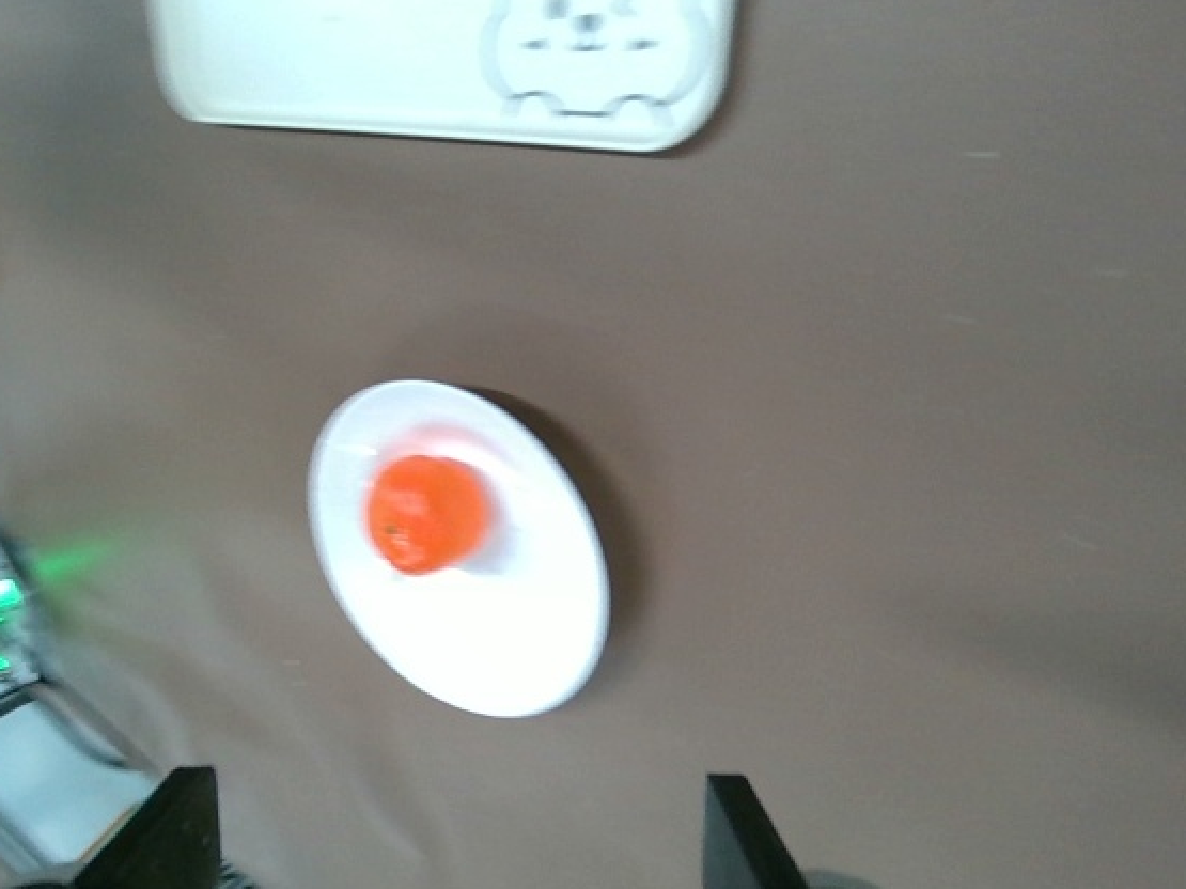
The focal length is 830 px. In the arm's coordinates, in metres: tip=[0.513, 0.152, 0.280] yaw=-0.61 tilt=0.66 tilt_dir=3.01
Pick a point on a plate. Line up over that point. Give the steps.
Plate: pixel (518, 614)
Going straight down, the gripper lands at: (843, 417)
Error right in the image ≈ -0.177 m
Error up in the image ≈ -0.160 m
Image right, in the arm's axes = (cos(yaw), sin(yaw)) = (cos(-0.61), sin(-0.61)) = (0.820, -0.573)
Image up, in the arm's axes = (-sin(yaw), cos(yaw)) = (0.573, 0.820)
Move = error right * image right + error up * image up = -0.177 * (0.820, -0.573) + (-0.160) * (0.573, 0.820) = (-0.237, -0.030) m
Goal = tip + move = (0.513, 0.152) + (-0.237, -0.030) = (0.276, 0.122) m
Distance to move = sqrt((-0.237)^2 + (-0.030)^2) = 0.239 m
Lined up before the move (within 0.02 m)? 0.239 >= 0.02, so no
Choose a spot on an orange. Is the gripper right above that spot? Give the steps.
Orange: pixel (426, 511)
Going straight down, the gripper lands at: (843, 417)
Error right in the image ≈ -0.209 m
Error up in the image ≈ -0.079 m
Image right, in the arm's axes = (cos(yaw), sin(yaw)) = (cos(-0.61), sin(-0.61)) = (0.820, -0.573)
Image up, in the arm's axes = (-sin(yaw), cos(yaw)) = (0.573, 0.820)
Move = error right * image right + error up * image up = -0.209 * (0.820, -0.573) + (-0.079) * (0.573, 0.820) = (-0.217, 0.055) m
Goal = tip + move = (0.513, 0.152) + (-0.217, 0.055) = (0.296, 0.207) m
Distance to move = sqrt((-0.217)^2 + 0.055^2) = 0.224 m
Lined up (within 0.02 m)? 0.224 >= 0.02, so no
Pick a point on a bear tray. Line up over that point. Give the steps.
Bear tray: pixel (349, 50)
Going straight down, the gripper lands at: (843, 417)
Error right in the image ≈ -0.289 m
Error up in the image ≈ 0.166 m
Image right, in the arm's axes = (cos(yaw), sin(yaw)) = (cos(-0.61), sin(-0.61)) = (0.820, -0.573)
Image up, in the arm's axes = (-sin(yaw), cos(yaw)) = (0.573, 0.820)
Move = error right * image right + error up * image up = -0.289 * (0.820, -0.573) + 0.166 * (0.573, 0.820) = (-0.142, 0.302) m
Goal = tip + move = (0.513, 0.152) + (-0.142, 0.302) = (0.371, 0.454) m
Distance to move = sqrt((-0.142)^2 + 0.302^2) = 0.334 m
Lined up before the move (within 0.02 m)? 0.334 >= 0.02, so no
